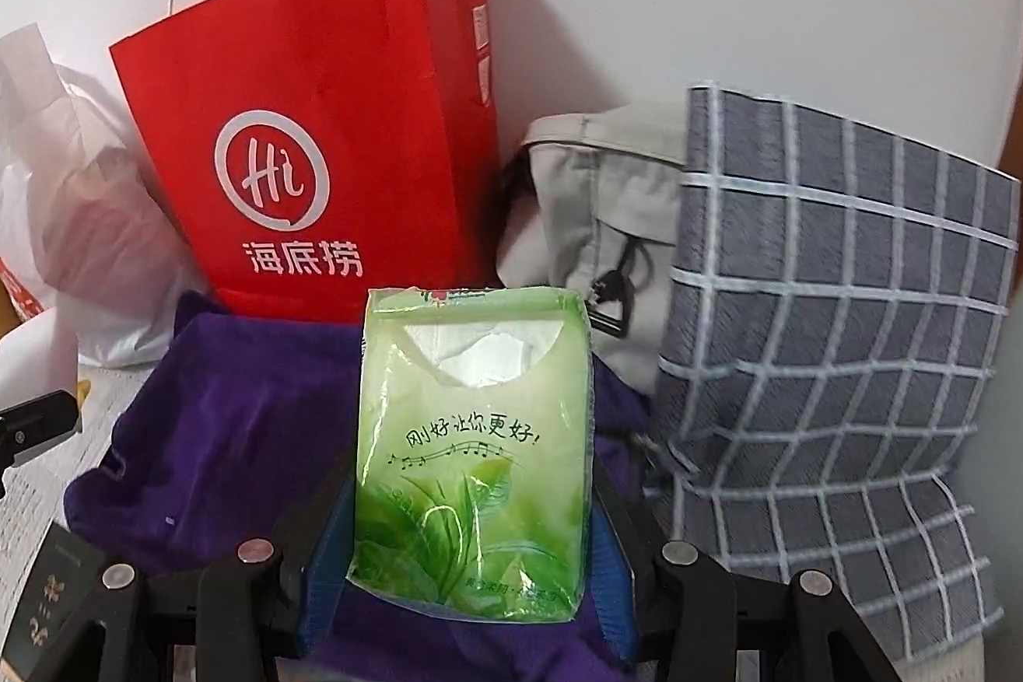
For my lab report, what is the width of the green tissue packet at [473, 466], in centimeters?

5.2 centimeters

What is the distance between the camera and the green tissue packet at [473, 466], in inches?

3.9 inches

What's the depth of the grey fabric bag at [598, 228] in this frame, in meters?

0.260 meters

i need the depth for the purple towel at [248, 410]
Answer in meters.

0.326 meters

